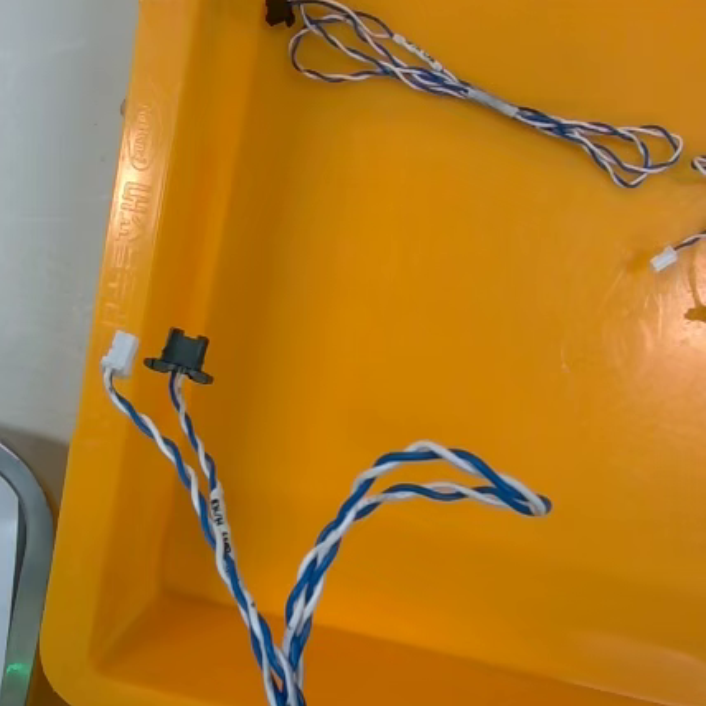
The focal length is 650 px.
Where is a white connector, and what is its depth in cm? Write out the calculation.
Pixel: (121, 355)
Edges: (114, 372), (127, 333)
Apparent size = sqrt((127 - 114)^2 + (372 - 333)^2) = 41 px
Actual size ≈ 1.2 cm
Distance from the camera = focal length * actual size / apparent size = 650 * 1.2 / 41 = 19.0 cm
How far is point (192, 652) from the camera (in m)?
0.24
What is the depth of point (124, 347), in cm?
18.6
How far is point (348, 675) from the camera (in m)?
0.24
